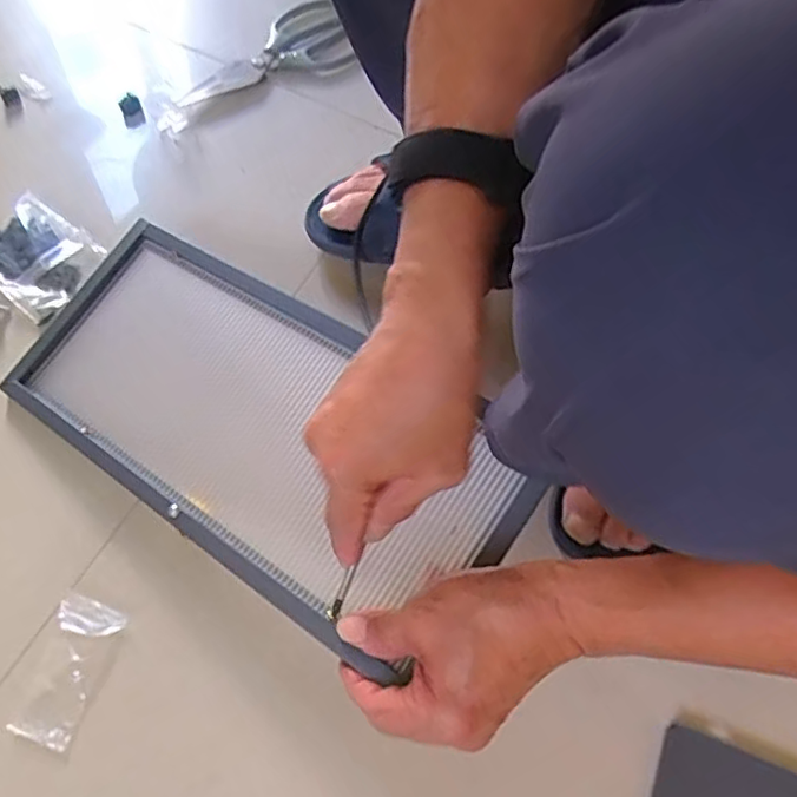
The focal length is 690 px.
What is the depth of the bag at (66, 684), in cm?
43.2
